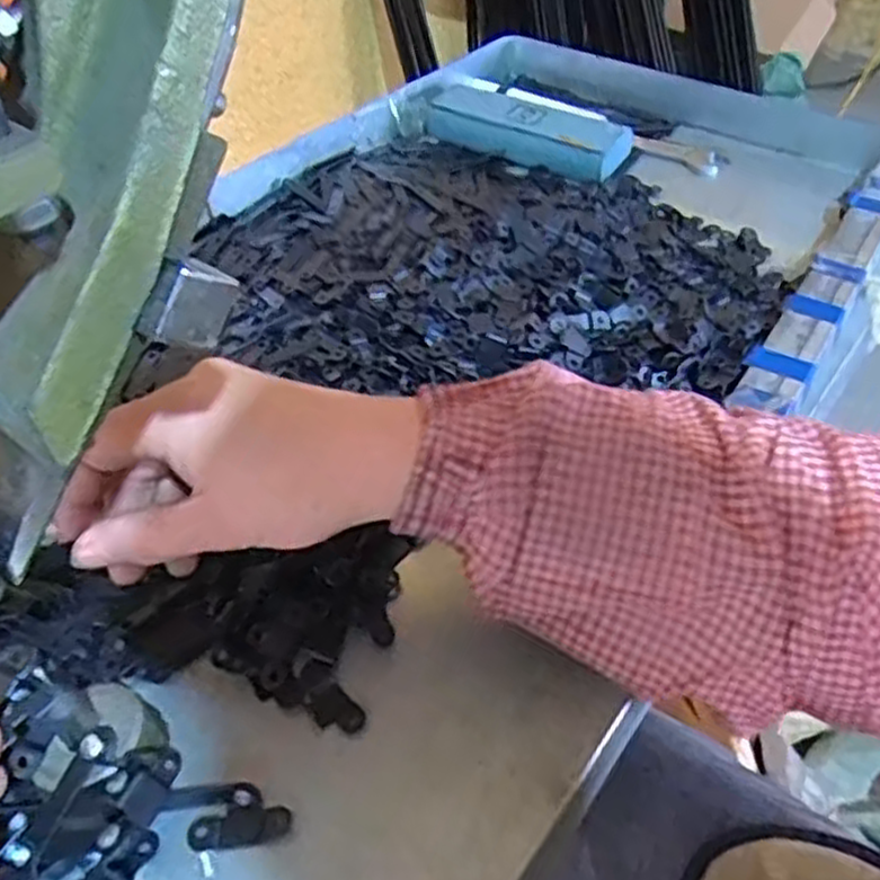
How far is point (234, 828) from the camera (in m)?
0.29
